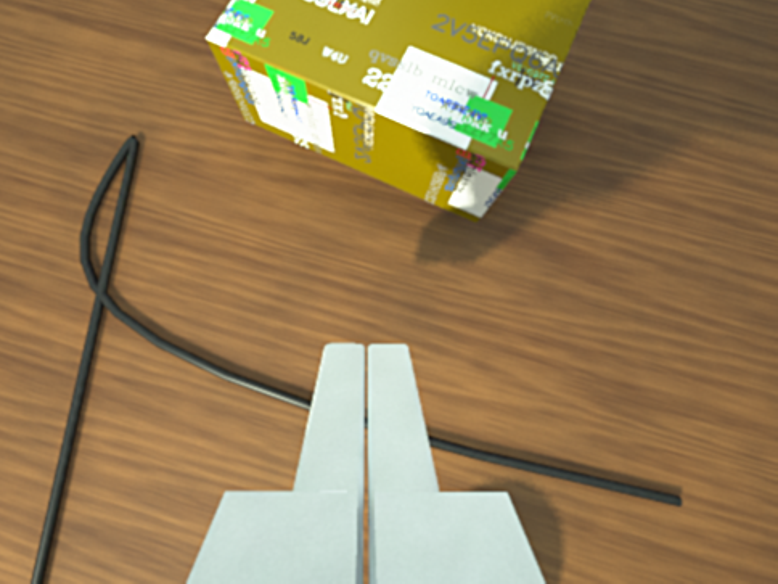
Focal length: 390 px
Up or down in image to aim the fingers at the box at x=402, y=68: up
Wrist camera up/down from the gripper's centerline toward the point at x=110, y=193: up
jaw alignment to the point at x=352, y=152 (metres; use signs: + is left and down): 0.01, -0.07
gripper approach distance the box (metres): 0.05
fingertips to the point at x=110, y=193 along approach axis (metres): 0.09
gripper translation to the point at x=645, y=15 (metres; count left and down and forward as positive): -0.16, -0.15, 0.14
the point at x=352, y=152 along-axis distance ahead of gripper (metres): 0.08
